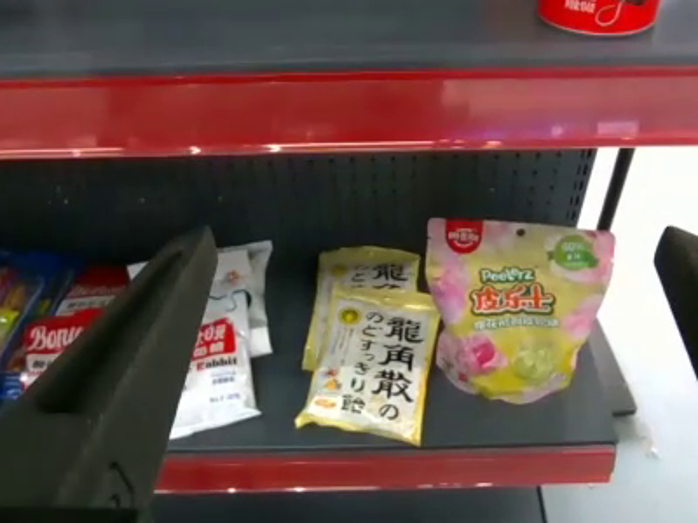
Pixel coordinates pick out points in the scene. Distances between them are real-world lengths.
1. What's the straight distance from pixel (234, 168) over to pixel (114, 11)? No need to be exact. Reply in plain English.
Best guess: 35 cm.
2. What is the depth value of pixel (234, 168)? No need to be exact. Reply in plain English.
71 cm from the camera.
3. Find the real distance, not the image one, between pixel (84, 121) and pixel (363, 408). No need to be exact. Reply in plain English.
approx 41 cm
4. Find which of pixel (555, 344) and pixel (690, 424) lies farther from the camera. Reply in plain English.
That's pixel (690, 424).
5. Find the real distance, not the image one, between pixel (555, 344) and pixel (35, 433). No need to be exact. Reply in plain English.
About 55 cm.
